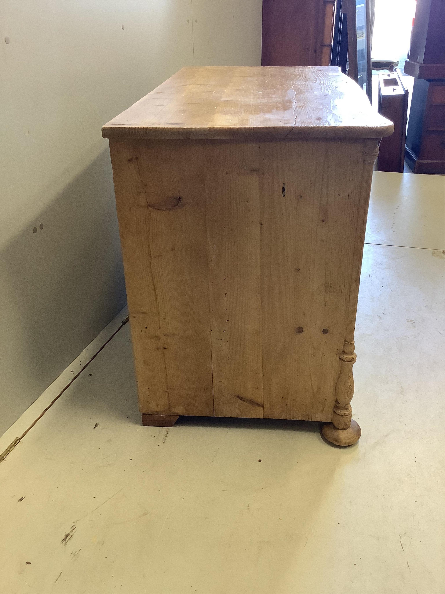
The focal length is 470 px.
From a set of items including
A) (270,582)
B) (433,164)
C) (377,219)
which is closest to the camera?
(270,582)

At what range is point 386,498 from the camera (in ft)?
3.33

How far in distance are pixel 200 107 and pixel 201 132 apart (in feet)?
0.70

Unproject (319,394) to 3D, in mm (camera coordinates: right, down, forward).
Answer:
(234, 236, 1142)

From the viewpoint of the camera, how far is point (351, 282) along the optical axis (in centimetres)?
102

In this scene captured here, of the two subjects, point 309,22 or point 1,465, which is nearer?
point 1,465

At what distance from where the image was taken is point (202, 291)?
3.48 ft

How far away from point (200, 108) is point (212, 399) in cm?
69

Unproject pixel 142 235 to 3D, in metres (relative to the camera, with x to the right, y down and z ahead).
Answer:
(-0.17, -0.13, 1.02)

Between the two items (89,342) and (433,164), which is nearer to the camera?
(89,342)

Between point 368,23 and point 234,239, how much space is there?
3.38m

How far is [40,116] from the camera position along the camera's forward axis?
119 centimetres

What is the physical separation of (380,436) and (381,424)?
0.04 meters

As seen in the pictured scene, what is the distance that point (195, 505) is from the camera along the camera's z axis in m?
1.00

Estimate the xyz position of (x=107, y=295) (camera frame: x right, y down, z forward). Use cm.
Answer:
(-39, 0, 162)

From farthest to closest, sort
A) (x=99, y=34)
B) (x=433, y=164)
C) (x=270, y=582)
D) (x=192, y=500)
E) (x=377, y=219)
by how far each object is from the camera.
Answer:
(x=433, y=164)
(x=377, y=219)
(x=99, y=34)
(x=192, y=500)
(x=270, y=582)

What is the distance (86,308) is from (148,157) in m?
0.70

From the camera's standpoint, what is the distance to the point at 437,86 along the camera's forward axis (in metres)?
3.45

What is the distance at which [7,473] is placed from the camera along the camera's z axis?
1089 mm

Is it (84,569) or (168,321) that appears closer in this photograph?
(84,569)

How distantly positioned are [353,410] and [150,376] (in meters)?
0.55

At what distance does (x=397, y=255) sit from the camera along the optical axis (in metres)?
2.09

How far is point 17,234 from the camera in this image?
1.15m
